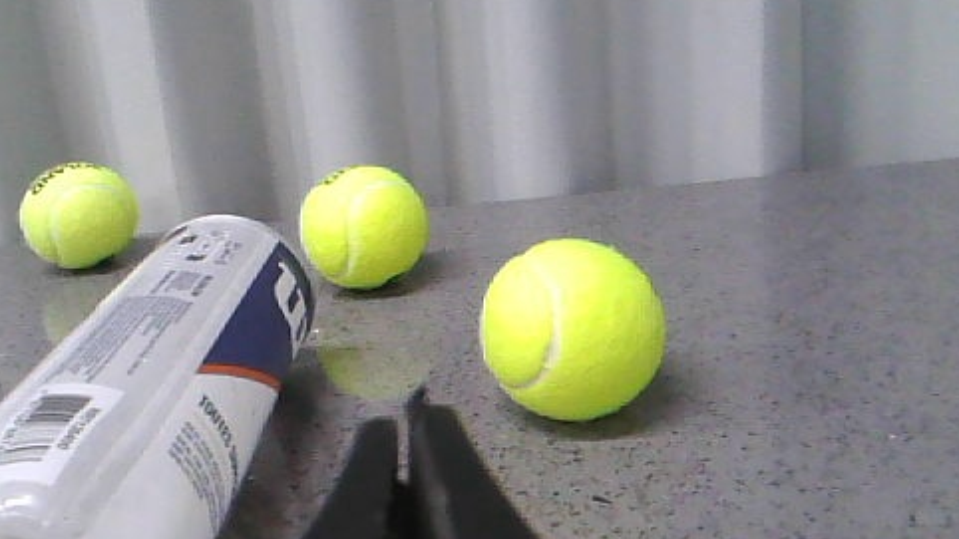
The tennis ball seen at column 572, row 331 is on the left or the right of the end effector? right
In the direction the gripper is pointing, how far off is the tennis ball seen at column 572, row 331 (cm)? 20.5
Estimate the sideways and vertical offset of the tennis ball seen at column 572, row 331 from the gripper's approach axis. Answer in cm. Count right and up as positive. (5.7, -8.4)
